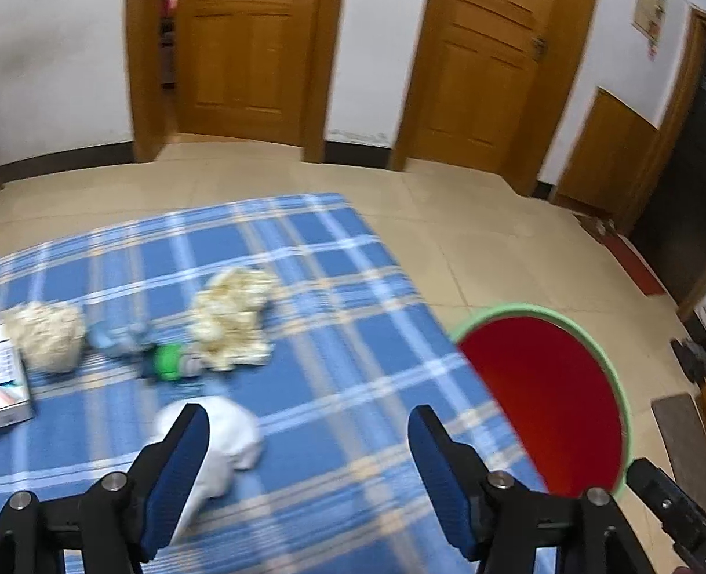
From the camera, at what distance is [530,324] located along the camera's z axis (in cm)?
36.1

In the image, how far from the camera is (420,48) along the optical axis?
1388 mm

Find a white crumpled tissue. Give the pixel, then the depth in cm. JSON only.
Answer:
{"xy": [224, 444], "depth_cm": 15.9}

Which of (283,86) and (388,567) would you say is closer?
(388,567)

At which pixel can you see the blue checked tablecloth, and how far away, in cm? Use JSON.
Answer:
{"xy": [317, 339], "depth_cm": 25.4}

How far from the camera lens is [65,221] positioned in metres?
1.131

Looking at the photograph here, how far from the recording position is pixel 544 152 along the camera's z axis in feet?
5.936

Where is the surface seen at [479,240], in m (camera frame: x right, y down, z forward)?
(0.556, -0.207, 1.490)

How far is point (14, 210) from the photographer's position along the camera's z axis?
3.740 ft

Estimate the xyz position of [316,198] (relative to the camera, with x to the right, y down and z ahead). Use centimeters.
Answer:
(-4.1, -10.3, 40.1)

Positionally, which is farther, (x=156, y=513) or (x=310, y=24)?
(x=310, y=24)

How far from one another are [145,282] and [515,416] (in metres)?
0.487

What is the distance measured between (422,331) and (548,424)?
283mm

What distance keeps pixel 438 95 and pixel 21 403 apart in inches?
82.71

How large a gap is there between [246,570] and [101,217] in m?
1.494

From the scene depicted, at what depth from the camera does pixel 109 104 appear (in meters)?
1.273

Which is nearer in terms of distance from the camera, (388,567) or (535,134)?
(388,567)

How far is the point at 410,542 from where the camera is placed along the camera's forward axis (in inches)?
6.33

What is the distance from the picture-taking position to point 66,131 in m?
1.281
